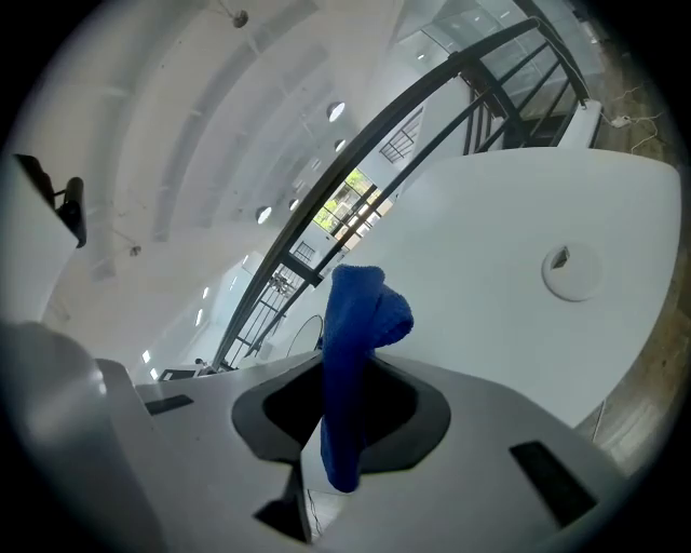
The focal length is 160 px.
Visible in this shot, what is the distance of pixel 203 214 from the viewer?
3339mm

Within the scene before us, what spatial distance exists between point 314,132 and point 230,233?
447.4 centimetres

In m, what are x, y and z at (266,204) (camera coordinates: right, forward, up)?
(-2.869, 5.307, 2.531)

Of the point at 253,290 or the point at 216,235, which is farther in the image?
the point at 216,235

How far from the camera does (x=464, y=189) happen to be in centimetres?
26.2

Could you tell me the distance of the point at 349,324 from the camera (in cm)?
9.2

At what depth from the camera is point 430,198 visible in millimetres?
362

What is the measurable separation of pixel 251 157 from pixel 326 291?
492.8cm

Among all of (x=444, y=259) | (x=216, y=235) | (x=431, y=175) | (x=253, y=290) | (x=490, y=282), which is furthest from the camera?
(x=216, y=235)

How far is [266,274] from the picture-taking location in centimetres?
81.8

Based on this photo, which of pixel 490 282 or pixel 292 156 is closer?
pixel 490 282

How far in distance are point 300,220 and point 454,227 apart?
0.61 meters

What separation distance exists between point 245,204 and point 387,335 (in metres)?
5.98

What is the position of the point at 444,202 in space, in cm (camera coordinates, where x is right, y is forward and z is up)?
(20.8, 29.9, 15.3)

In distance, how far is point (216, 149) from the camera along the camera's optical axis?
94.20 inches

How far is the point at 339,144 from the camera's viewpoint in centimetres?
516.2

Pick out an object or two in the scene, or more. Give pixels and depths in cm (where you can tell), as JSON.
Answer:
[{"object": "cloth", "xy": [361, 324], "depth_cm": 9.2}, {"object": "disc", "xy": [569, 271]}]

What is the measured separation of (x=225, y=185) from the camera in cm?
336.8
